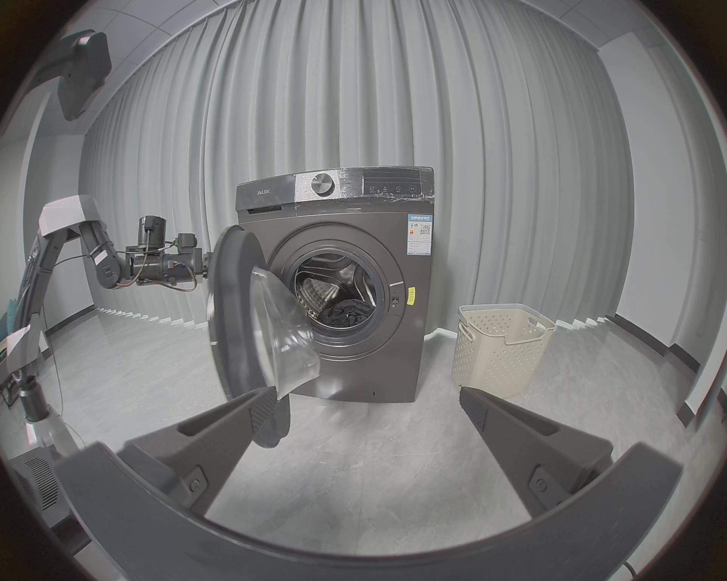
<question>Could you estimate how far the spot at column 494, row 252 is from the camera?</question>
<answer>Approx. 40.3 inches</answer>
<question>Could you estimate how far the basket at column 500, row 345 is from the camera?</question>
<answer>Approx. 22.8 inches</answer>
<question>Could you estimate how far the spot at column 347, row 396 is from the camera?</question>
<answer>Approx. 28.5 inches</answer>
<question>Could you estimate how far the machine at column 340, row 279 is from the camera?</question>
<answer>Approx. 34.3 inches</answer>
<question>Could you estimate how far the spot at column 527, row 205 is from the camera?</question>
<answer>Approx. 35.3 inches</answer>
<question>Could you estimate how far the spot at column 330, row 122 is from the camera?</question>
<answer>Approx. 33.1 inches</answer>
